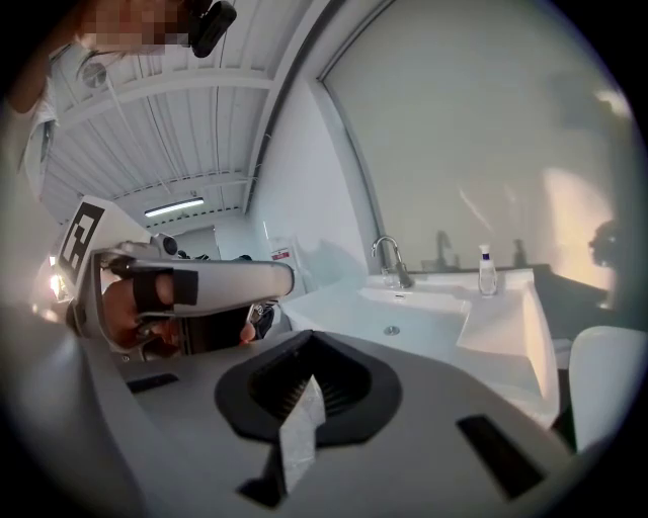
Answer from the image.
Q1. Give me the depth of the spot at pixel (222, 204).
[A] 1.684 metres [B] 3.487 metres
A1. [B] 3.487 metres

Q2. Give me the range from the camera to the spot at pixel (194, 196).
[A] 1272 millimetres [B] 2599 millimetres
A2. [B] 2599 millimetres

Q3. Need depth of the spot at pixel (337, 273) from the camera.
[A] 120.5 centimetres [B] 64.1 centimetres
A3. [A] 120.5 centimetres

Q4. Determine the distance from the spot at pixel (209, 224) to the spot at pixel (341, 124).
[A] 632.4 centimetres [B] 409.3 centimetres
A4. [B] 409.3 centimetres

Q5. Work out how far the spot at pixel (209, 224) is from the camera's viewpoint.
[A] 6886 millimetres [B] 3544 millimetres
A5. [B] 3544 millimetres

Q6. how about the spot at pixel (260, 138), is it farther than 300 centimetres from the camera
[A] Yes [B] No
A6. [B] No

